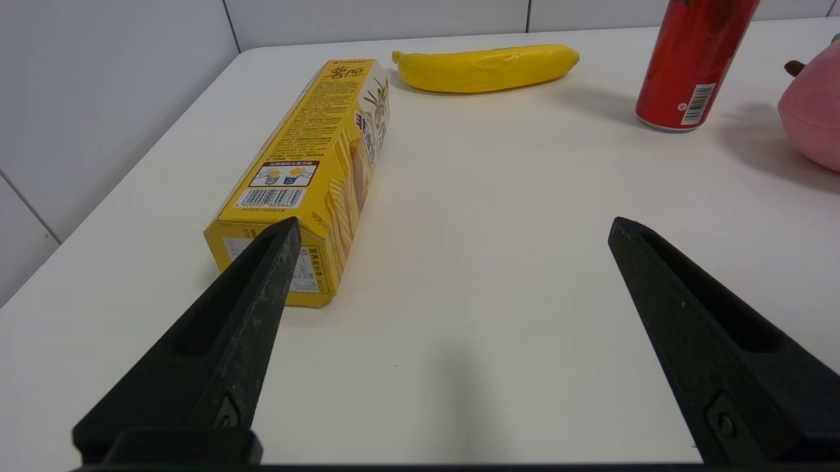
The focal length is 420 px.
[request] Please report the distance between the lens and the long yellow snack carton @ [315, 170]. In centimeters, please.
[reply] 22.0 centimeters.
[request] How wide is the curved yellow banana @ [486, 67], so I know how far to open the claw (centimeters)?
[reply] 4.0 centimeters.
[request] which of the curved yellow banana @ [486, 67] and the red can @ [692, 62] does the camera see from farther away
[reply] The curved yellow banana.
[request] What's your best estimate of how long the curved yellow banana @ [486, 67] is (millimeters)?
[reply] 182 millimeters.
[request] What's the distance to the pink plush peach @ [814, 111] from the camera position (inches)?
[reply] 11.1 inches.
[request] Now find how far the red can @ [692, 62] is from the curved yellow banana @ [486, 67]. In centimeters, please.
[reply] 17.3 centimeters.
